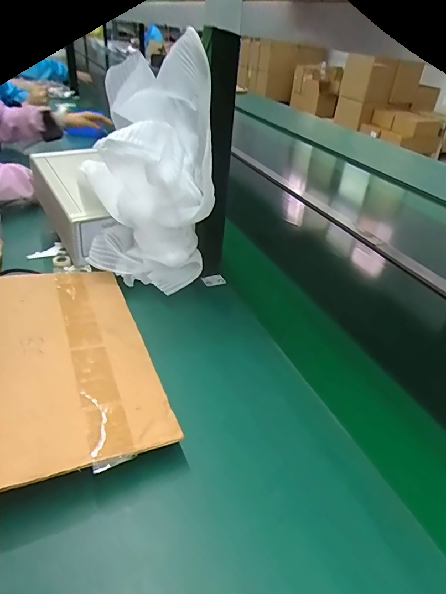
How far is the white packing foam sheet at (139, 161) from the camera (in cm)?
66.4
